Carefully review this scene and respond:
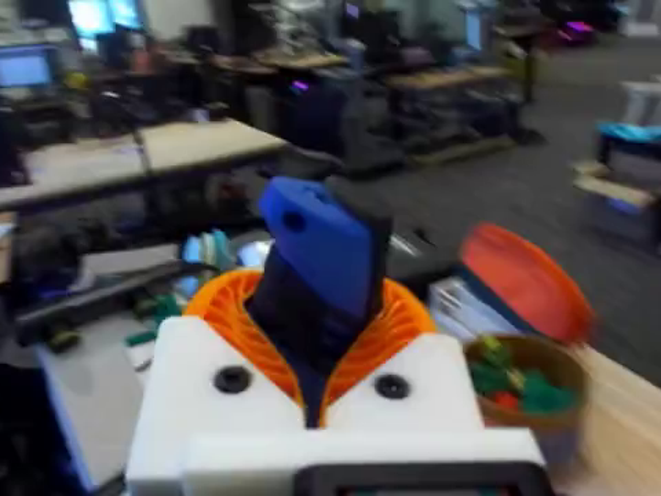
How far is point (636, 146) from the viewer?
3.28m

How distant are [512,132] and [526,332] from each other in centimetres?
504.1

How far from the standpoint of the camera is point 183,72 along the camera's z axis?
16.318ft

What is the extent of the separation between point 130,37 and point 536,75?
16.708 feet

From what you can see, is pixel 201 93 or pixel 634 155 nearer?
pixel 634 155

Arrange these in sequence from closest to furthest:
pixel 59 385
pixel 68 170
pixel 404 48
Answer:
pixel 59 385 < pixel 68 170 < pixel 404 48

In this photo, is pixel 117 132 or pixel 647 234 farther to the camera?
pixel 647 234

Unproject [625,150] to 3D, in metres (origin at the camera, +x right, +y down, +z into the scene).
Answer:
(1.898, -0.628, 3.342)

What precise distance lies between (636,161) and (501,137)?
211.4cm

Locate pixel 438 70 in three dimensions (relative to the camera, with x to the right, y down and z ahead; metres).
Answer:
(1.033, -1.705, 4.884)

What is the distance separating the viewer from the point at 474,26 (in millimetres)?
4721

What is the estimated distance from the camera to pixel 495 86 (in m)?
5.27

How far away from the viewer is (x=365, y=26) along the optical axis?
15.299 feet

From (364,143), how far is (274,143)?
9.145ft

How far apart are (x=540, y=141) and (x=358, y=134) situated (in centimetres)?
199.6

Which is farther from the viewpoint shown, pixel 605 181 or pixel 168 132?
pixel 605 181

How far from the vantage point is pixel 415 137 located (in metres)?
5.09

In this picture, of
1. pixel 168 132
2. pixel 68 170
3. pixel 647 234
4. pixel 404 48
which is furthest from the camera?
pixel 404 48

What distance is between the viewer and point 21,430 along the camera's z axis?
14.07 inches

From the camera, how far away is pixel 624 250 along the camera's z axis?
10.501 ft

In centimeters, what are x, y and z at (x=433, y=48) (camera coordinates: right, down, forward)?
(98.2, -192.0, 488.4)

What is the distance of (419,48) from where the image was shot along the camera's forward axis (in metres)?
4.83

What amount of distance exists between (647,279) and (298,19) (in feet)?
13.44
